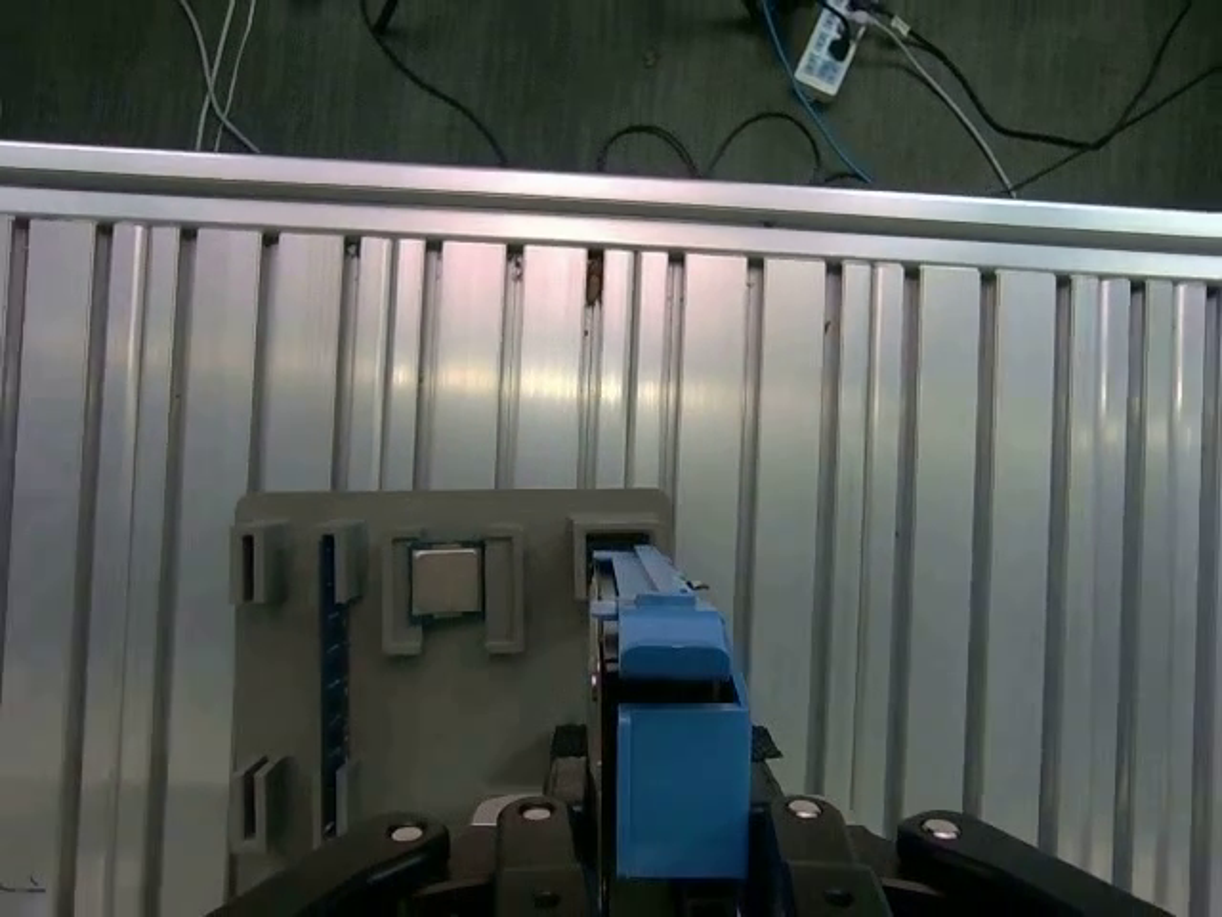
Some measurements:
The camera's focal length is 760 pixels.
### Test: the small square silver chip width greater than 3 in? Answer in JSON.
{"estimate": false}

### Tell me how far into the scene the small square silver chip sits, measured from the camera. In inches, please. Round it. Answer in JSON.
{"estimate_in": 14}

